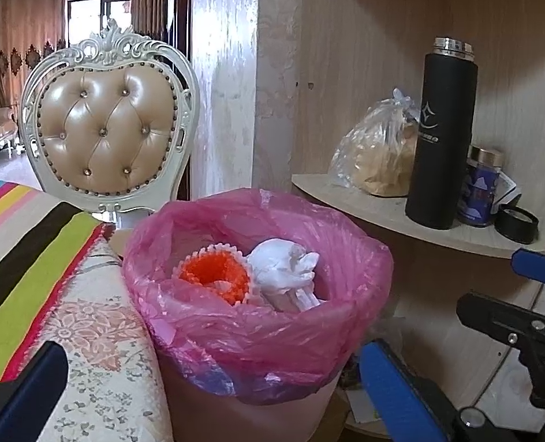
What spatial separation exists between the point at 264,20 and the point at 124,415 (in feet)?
1.66

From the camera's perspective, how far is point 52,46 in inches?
159.10

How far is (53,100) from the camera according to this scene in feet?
2.81

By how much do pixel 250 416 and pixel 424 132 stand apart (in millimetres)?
345

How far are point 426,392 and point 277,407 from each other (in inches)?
8.79

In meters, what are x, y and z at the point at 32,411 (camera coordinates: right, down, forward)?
(-0.061, 0.050, 0.067)

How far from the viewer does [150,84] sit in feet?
3.02

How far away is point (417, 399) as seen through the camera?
0.08 metres

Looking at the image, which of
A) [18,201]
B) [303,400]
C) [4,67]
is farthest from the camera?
[4,67]

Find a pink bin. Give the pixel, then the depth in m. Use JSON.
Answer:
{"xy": [250, 412], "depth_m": 0.267}

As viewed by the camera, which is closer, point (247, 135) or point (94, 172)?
point (247, 135)

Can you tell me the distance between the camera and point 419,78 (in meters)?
0.53

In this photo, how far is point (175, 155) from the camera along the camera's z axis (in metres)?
0.98

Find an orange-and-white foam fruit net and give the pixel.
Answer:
(216, 272)

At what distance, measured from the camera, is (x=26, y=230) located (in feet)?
1.17

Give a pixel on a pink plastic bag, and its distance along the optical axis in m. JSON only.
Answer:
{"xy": [262, 327], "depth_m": 0.214}

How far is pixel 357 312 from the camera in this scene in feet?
0.83

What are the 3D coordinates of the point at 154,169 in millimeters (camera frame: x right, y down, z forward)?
(-339, -153, 986)

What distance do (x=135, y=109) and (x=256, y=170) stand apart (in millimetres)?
561

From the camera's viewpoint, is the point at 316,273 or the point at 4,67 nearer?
the point at 316,273
